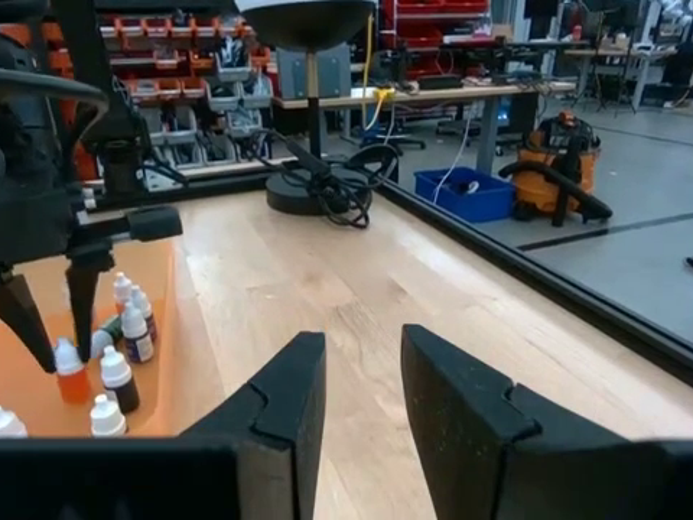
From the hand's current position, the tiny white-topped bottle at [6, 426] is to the left.
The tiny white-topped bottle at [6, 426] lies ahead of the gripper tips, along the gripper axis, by 10cm.
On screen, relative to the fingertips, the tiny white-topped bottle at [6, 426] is lower.
